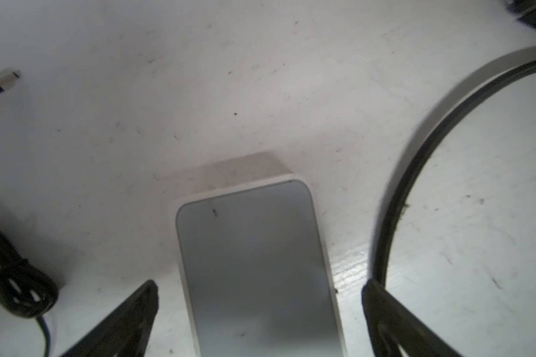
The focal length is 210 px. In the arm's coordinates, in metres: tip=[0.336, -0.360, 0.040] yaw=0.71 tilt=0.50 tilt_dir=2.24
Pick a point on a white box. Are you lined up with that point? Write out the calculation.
White box: pixel (245, 232)
Where the gripper would land: (256, 286)
Error right in the picture: about -0.005 m
Error up in the picture: about 0.022 m
Picture right, in the arm's axes = (cos(yaw), sin(yaw)) = (cos(0.71), sin(0.71)) = (0.758, 0.652)
Picture up, in the arm's axes = (-sin(yaw), cos(yaw)) = (-0.652, 0.758)
Move = error right * picture right + error up * picture up = -0.005 * (0.758, 0.652) + 0.022 * (-0.652, 0.758) = (-0.018, 0.013) m
Goal = tip + move = (0.336, -0.360) + (-0.018, 0.013) = (0.318, -0.347) m
Length of the move = sqrt((-0.018)^2 + 0.013^2) = 0.022 m
Lined up (within 0.02 m)? 0.022 >= 0.02, so no
